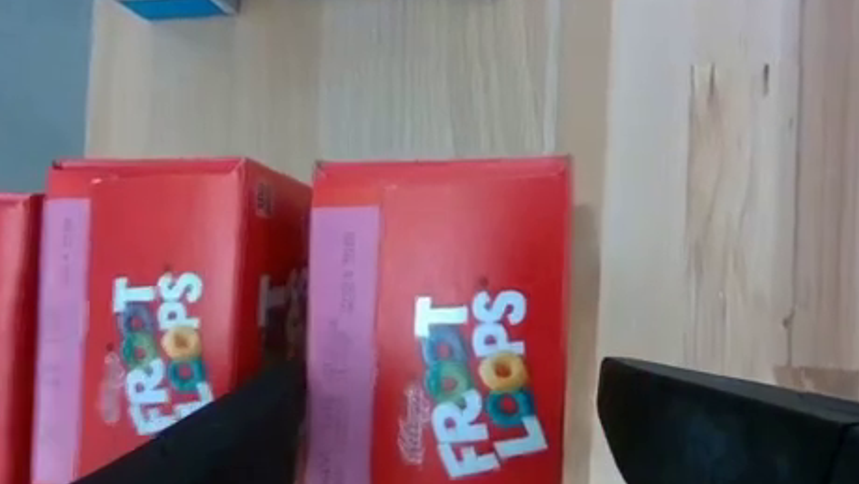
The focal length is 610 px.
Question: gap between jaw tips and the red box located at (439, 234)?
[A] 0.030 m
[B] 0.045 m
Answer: [A]

